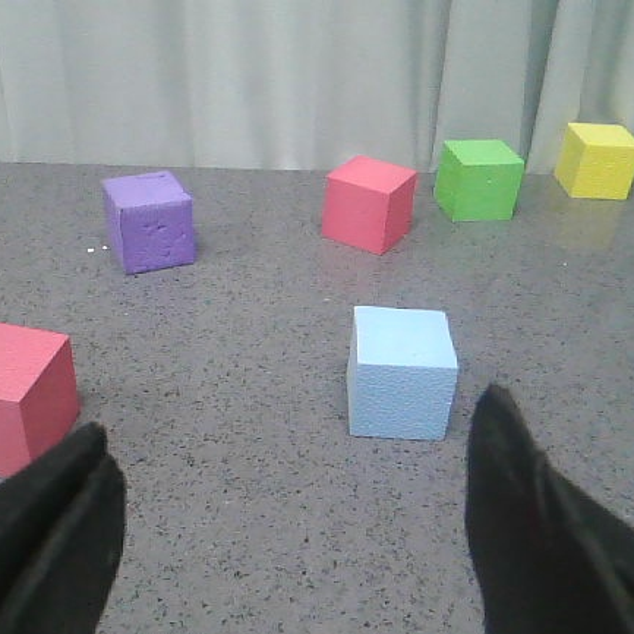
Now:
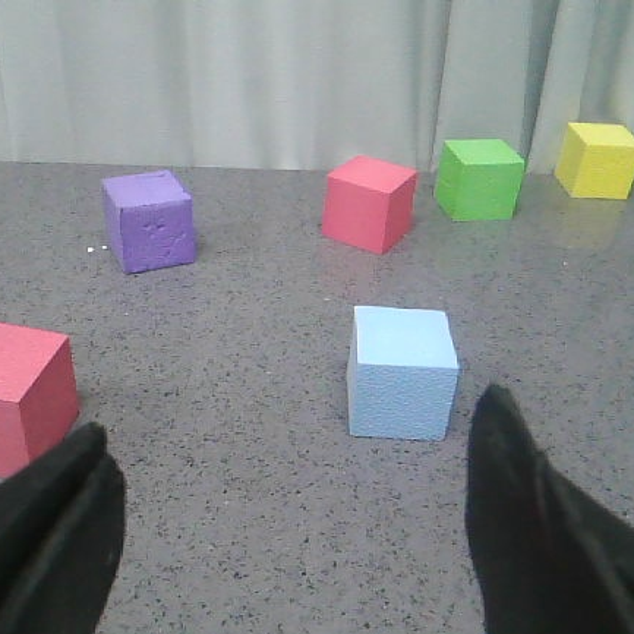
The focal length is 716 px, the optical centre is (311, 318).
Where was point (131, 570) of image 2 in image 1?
[131, 569]
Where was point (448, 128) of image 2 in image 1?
[448, 128]
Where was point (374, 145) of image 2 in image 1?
[373, 146]
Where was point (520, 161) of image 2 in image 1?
[520, 162]
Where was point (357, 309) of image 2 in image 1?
[357, 309]
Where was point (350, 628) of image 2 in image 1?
[350, 628]
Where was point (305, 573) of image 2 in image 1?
[305, 572]
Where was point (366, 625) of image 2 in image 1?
[366, 625]
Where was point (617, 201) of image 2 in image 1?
[616, 201]
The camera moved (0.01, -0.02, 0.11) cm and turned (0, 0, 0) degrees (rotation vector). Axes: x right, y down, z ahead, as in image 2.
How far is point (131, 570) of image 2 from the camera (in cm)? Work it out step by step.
Same point in image 1: (131, 569)
Lens distortion: small
Without the rotation = (131, 569) rotated by (0, 0, 0) degrees = (131, 569)
Parallax in y = 569 - 570 = -1 px, too small to triangulate
Depth ≈ 36.0 cm
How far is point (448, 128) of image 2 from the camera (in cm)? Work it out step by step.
Same point in image 1: (448, 128)
Lens distortion: small
Without the rotation = (448, 128) rotated by (0, 0, 0) degrees = (448, 128)
Parallax in x = 448 - 448 = 0 px, too small to triangulate
Depth ≈ 76.4 cm
